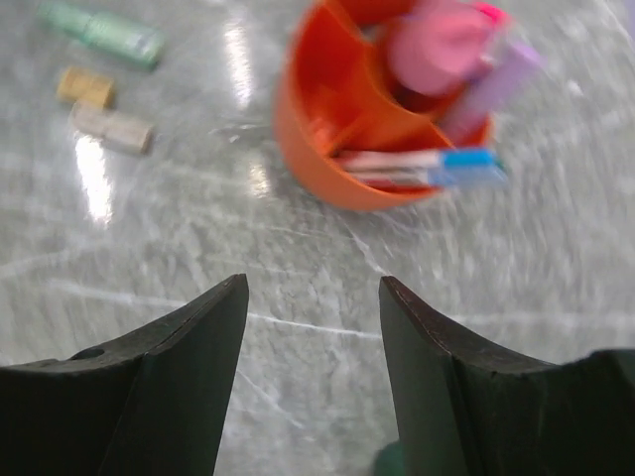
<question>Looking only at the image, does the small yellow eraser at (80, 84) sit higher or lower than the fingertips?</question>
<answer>higher</answer>
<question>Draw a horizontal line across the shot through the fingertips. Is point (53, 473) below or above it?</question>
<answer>below</answer>
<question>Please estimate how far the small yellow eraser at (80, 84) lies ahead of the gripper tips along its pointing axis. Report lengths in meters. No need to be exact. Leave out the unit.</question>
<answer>0.18</answer>
